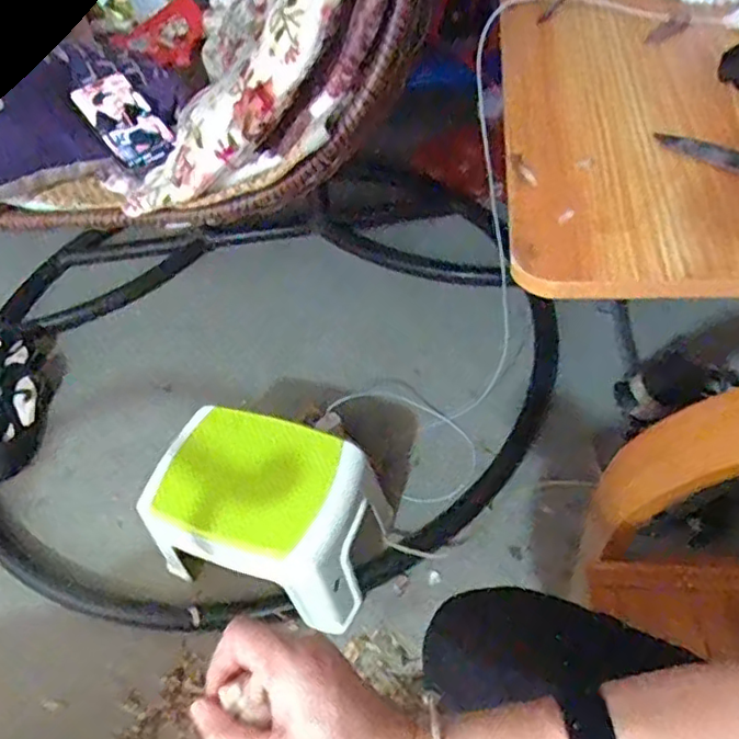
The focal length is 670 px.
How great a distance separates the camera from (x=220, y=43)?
3.585 ft

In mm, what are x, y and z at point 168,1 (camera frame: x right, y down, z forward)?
(-355, -648, 1186)

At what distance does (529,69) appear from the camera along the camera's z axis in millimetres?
638

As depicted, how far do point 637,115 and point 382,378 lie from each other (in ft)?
2.754

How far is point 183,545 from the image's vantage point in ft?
3.022

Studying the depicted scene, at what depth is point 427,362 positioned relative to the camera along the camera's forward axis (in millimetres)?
1356

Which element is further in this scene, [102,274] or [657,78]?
[102,274]

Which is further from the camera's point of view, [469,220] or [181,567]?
[469,220]

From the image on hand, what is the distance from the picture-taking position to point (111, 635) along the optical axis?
3.286 feet

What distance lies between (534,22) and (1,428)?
1.105 meters

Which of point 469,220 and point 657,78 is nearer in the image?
point 657,78

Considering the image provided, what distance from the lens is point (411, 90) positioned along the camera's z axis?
1.517 metres

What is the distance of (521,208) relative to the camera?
0.498m

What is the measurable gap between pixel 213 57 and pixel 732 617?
106.2 cm

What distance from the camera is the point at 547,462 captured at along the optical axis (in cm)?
109.2

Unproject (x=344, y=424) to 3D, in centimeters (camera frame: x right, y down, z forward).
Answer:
(-4.2, 9.4, 113.9)

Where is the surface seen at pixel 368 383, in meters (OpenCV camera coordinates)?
(-0.001, 0.028, 1.361)

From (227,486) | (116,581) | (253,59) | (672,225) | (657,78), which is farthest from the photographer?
(116,581)

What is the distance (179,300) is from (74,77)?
646 millimetres

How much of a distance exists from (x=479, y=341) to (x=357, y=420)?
0.358 meters

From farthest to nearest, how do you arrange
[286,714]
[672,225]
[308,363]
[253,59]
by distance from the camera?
[308,363]
[253,59]
[672,225]
[286,714]

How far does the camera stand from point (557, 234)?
18.94 inches

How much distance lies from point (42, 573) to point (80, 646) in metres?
0.145
